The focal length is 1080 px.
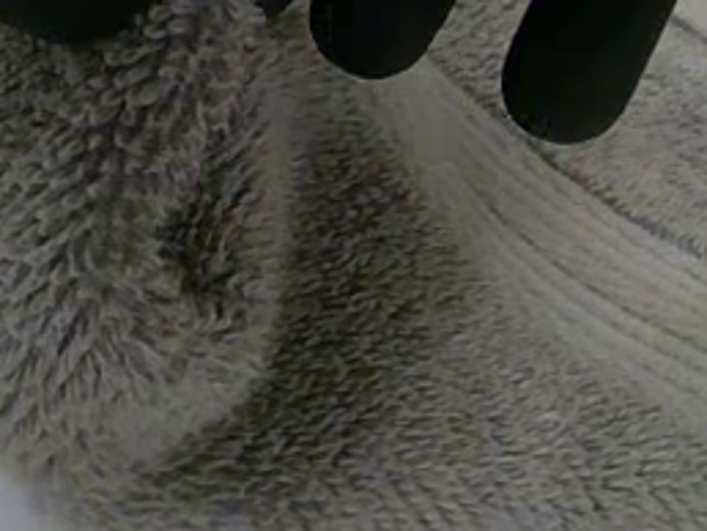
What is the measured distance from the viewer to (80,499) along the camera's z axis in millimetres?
140

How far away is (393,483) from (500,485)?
0.65 inches

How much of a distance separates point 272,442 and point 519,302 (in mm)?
53

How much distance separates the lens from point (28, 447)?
13.9 cm

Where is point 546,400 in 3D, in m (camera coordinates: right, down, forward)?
(0.028, 0.020, 0.171)

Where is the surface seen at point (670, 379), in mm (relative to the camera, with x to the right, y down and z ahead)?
(50, 18, 184)

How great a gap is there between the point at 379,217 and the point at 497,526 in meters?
0.05

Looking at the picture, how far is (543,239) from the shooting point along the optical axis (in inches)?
7.62

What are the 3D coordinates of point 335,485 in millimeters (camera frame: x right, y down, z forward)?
(-3, 29, 149)

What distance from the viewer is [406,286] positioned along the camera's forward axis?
17.3 cm

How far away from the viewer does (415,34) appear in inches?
5.44

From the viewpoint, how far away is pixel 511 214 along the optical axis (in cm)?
19.4

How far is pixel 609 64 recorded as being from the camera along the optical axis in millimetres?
129

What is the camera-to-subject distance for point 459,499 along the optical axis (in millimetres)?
156

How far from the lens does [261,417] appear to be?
0.15m
